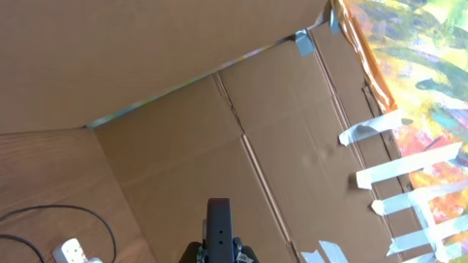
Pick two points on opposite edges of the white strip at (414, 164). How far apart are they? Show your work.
True size ≈ 32.0 cm
Edge pixels: (358, 182), (459, 150)
Size in pixels = √((459 − 358)² + (182 − 150)²) = 106 px
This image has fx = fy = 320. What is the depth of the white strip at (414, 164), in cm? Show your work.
Distance from the camera = focal length × true size ÷ size in pixels = 320 × 32.0 ÷ 106 = 96.6 cm
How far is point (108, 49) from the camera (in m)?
0.477
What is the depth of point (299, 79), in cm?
96.4
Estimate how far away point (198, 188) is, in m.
1.016
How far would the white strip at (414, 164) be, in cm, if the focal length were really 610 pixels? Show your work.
Distance from the camera = focal length × true size ÷ size in pixels = 610 × 32.0 ÷ 106 = 184.2 cm
